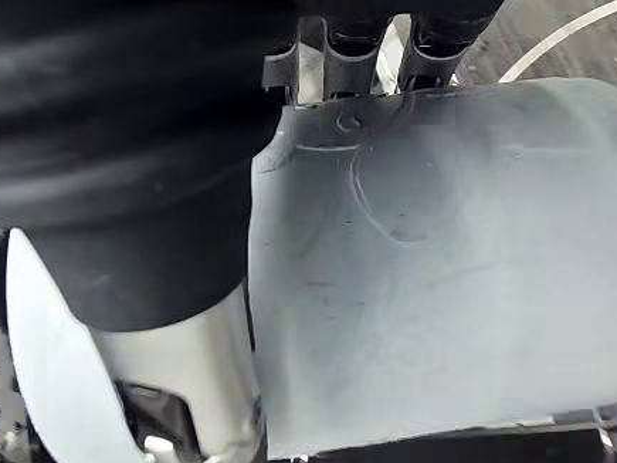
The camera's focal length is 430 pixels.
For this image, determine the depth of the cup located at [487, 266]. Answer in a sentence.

The range from the camera to the cup located at [487, 266] is 3.9 in.

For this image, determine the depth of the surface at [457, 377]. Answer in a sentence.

The range from the camera to the surface at [457, 377] is 4.0 in.

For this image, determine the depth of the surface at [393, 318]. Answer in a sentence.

The range from the camera to the surface at [393, 318] is 3.8 in.

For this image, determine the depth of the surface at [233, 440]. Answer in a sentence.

The range from the camera to the surface at [233, 440] is 3.4 in.

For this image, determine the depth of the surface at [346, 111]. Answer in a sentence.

The range from the camera to the surface at [346, 111] is 4.0 in.

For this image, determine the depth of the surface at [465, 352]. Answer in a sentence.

The range from the camera to the surface at [465, 352] is 3.9 in.

